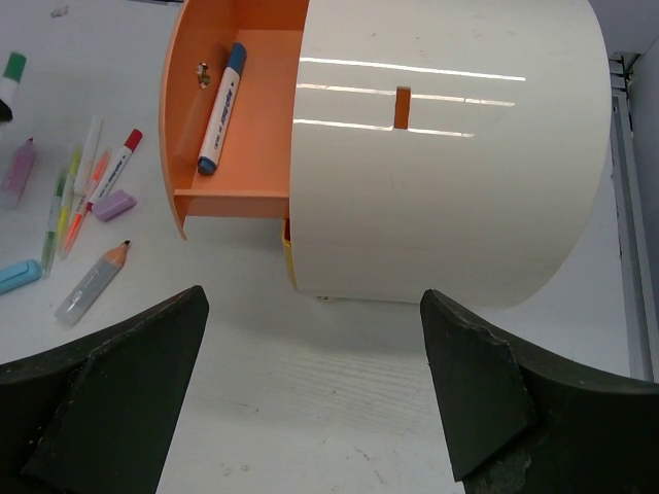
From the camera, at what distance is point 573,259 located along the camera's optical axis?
42.9cm

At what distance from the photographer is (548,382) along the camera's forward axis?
0.07m

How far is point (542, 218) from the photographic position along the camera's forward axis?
0.721 feet

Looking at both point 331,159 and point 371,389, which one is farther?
point 371,389

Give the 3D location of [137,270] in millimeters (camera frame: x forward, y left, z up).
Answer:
(436, 209, -18)

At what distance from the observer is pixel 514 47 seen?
21.2cm

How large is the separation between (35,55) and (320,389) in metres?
0.64

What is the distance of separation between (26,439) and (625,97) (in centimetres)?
72.5

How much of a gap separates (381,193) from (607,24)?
1.836ft

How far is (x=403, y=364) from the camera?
0.38 m

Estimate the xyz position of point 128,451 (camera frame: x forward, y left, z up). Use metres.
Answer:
(0.093, 0.047, -0.046)

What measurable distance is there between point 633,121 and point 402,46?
0.51 meters

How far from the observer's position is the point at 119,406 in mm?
89

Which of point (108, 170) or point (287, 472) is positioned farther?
point (108, 170)

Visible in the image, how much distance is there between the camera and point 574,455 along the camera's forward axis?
2.38 inches

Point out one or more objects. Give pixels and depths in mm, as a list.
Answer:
- grey pencil-shaped marker (93,283): 420 mm
- blue marker (221,108): 281 mm
- red-capped marker (116,165): 494 mm
- drum (443,154): 208 mm

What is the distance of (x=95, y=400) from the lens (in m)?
0.08
